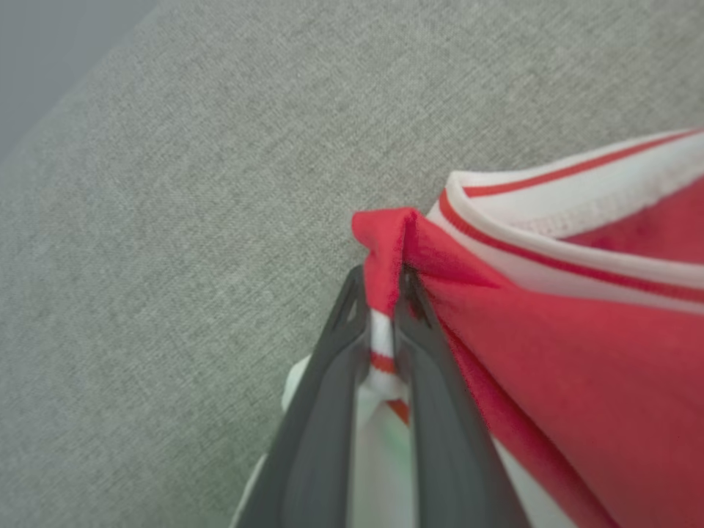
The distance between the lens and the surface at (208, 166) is 12.1 cm.
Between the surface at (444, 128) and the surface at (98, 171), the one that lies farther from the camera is the surface at (98, 171).
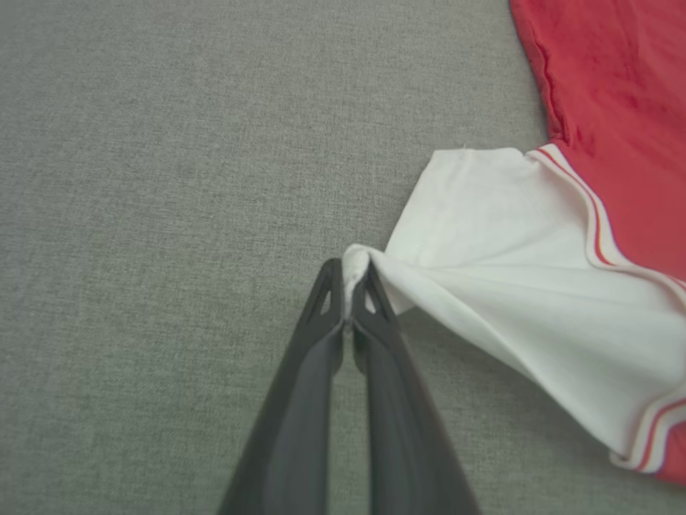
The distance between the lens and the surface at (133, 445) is 11.6 cm.
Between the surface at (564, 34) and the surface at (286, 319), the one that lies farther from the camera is the surface at (564, 34).
